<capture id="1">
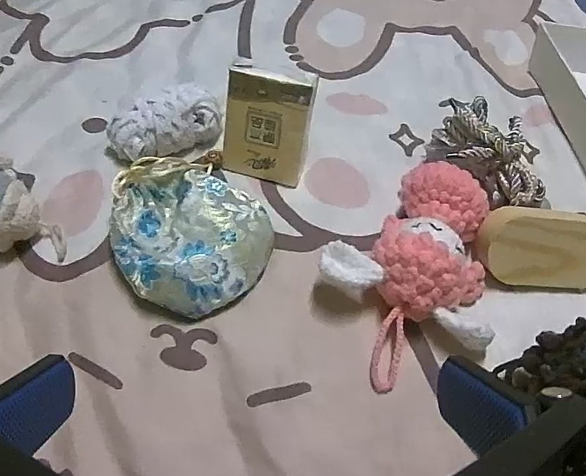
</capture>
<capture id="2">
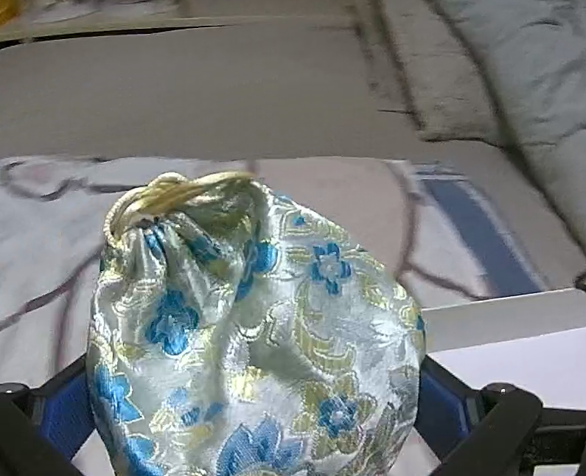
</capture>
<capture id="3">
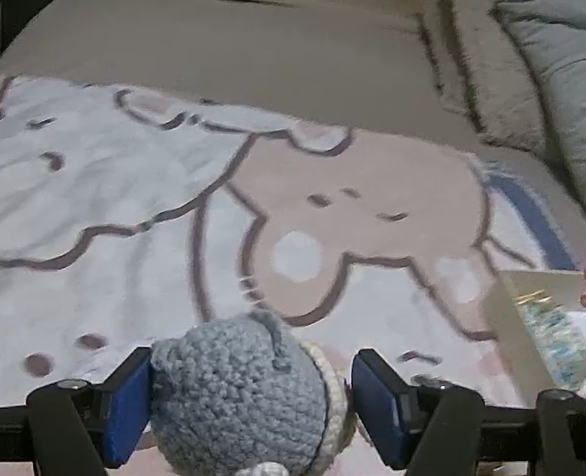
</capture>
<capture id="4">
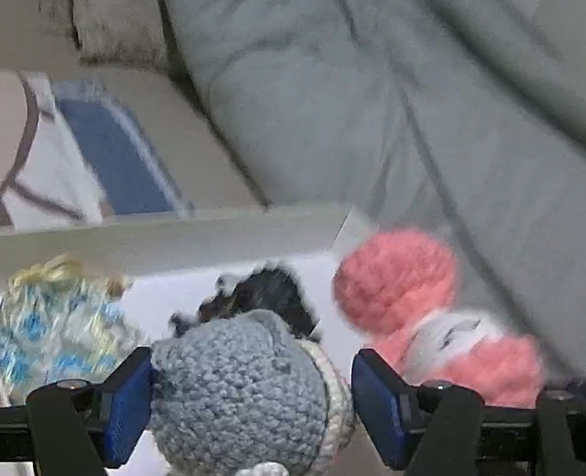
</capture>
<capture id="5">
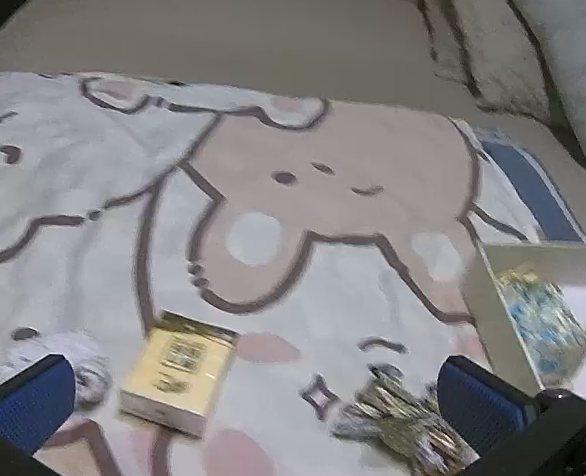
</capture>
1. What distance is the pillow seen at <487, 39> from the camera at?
Maybe 821 millimetres.
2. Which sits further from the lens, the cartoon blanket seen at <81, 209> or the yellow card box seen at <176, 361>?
I think the cartoon blanket.
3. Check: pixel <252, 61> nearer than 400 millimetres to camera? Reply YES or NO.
NO.
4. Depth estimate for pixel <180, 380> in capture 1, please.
Its depth is about 270 millimetres.
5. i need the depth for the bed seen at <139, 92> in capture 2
Depth: 811 millimetres.
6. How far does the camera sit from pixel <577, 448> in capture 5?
That's 84 millimetres.
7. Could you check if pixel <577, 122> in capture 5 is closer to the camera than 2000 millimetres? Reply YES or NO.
YES.
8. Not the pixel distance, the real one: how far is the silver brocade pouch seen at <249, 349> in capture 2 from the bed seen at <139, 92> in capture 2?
Around 770 millimetres.
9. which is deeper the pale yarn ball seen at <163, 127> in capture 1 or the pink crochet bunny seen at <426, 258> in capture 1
the pale yarn ball
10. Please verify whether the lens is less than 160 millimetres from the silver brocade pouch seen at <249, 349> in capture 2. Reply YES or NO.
YES.
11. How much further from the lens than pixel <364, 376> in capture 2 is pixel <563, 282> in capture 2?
by 431 millimetres
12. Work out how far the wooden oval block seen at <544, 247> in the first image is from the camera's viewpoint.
Close to 307 millimetres.
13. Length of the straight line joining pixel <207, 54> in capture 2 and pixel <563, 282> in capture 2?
It comes to 705 millimetres.
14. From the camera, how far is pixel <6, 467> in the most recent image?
68 millimetres or so.
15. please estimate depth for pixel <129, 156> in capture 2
Roughly 660 millimetres from the viewpoint.
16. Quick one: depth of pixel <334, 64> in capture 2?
Pixel <334, 64> in capture 2 sits about 959 millimetres away.
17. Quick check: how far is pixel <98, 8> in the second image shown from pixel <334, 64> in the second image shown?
My estimate is 525 millimetres.
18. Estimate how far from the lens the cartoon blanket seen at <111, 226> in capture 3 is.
467 millimetres.
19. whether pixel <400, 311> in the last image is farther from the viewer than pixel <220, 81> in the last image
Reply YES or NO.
NO.
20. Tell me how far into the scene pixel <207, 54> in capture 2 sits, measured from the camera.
Close to 942 millimetres.
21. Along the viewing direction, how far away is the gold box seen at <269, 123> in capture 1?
The depth is 339 millimetres.
